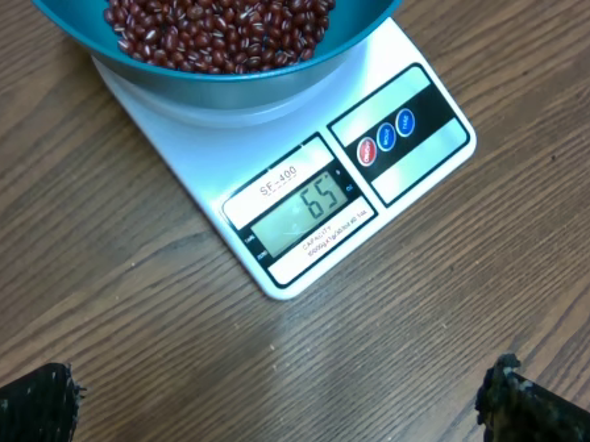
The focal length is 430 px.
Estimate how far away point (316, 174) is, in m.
0.23
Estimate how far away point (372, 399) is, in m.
0.23
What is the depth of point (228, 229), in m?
0.22
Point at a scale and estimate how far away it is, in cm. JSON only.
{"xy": [302, 170], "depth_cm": 22.6}
